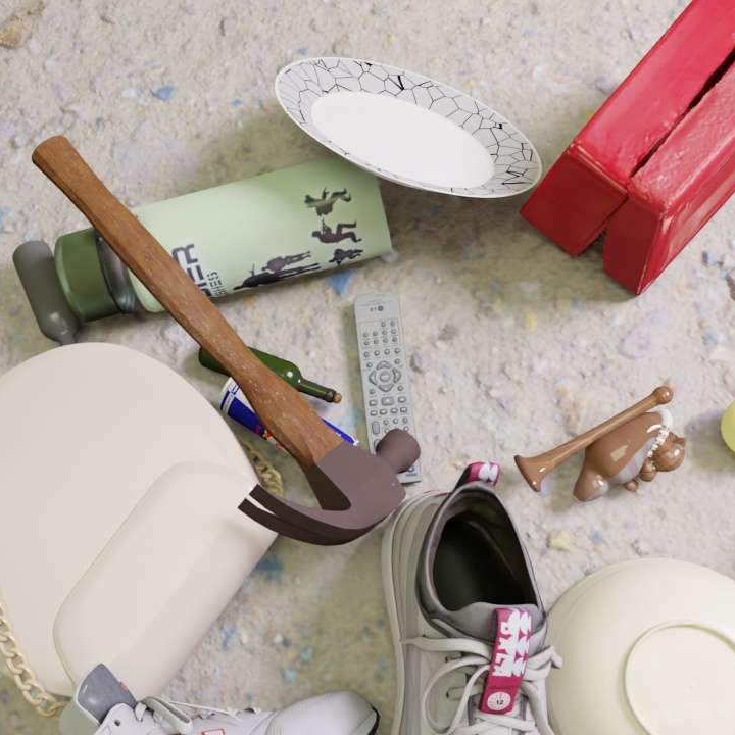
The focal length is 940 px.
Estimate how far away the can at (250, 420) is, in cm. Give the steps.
Edges: (222, 388), (355, 444)
Physical size across the line of sight ≈ 9.6 cm
Size in the image = √((355 - 222)² + (444 - 388)²) = 144 px
Depth = focal length · physical size / size in the image = 940 · 9.6 / 144 = 62.7 cm
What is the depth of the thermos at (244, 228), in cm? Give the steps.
Edges: (59, 282), (383, 201)
Physical size across the line of sight ≈ 23.4 cm
Size in the image = √((383 - 59)² + (282 - 201)²) = 334 px
Depth = focal length · physical size / size in the image = 940 · 23.4 / 334 = 65.9 cm
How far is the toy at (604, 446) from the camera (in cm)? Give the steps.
Edges: (517, 468), (673, 392)
Physical size across the line of sight ≈ 10.7 cm
Size in the image = √((673 - 517)² + (468 - 392)²) = 174 px
Depth = focal length · physical size / size in the image = 940 · 10.7 / 174 = 57.8 cm
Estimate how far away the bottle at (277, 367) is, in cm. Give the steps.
Edges: (197, 355), (339, 393)
Physical size across the line of sight ≈ 10.1 cm
Size in the image = √((339 - 197)² + (393 - 355)²) = 147 px
Depth = focal length · physical size / size in the image = 940 · 10.1 / 147 = 64.6 cm
